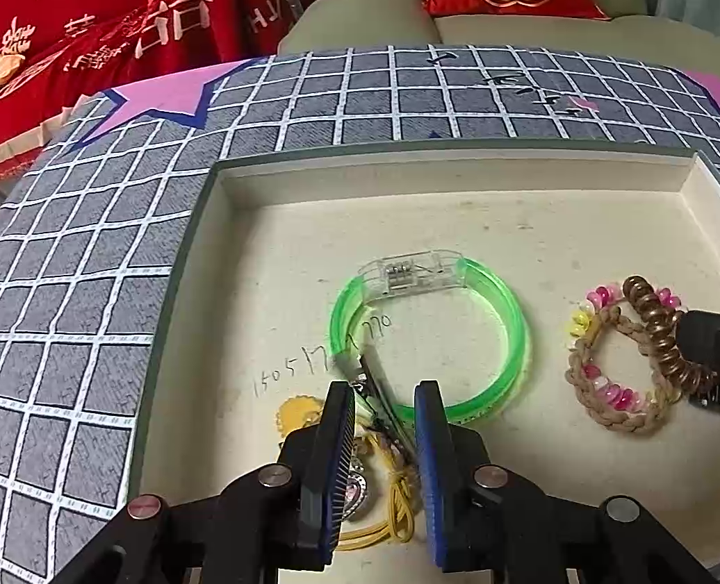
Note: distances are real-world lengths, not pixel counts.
| range the point at x=256, y=46 to the point at x=173, y=250 | 632 millimetres. |
| the point at x=53, y=145 z-depth | 332 millimetres. |
| depth to the point at x=256, y=46 | 682 millimetres. |
| depth offset the point at x=100, y=21 relative to the point at x=363, y=303 | 835 millimetres. |
| the point at x=425, y=193 range from camera | 228 millimetres. |
| the point at x=173, y=250 camera distance | 226 millimetres. |
| 3D dist the point at x=51, y=209 to the point at x=53, y=145 | 124 millimetres. |
| sensor-to-point at x=51, y=209 distance | 268 millimetres. |
